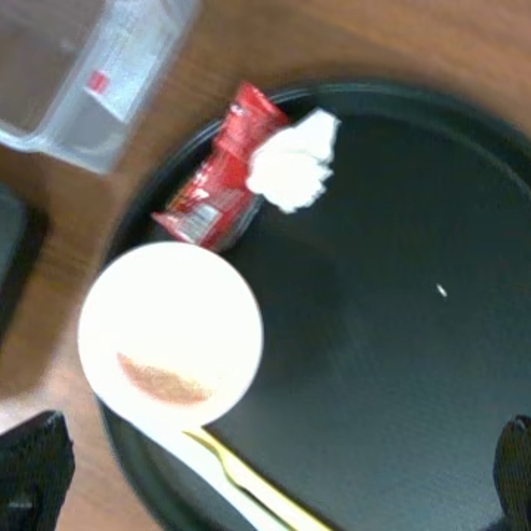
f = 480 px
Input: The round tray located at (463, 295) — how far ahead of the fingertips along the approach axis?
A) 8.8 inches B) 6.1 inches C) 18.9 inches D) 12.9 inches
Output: A
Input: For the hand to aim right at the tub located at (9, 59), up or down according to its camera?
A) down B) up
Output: B
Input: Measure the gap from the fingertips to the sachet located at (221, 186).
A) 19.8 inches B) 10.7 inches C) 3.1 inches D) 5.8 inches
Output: B
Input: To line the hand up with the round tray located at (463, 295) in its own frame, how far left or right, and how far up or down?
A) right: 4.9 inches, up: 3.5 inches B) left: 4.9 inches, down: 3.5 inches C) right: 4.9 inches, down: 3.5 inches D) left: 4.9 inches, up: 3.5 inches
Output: C
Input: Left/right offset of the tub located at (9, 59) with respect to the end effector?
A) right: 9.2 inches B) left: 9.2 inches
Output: B
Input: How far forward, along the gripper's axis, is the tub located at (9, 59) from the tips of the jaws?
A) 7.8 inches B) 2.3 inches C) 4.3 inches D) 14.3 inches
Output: D
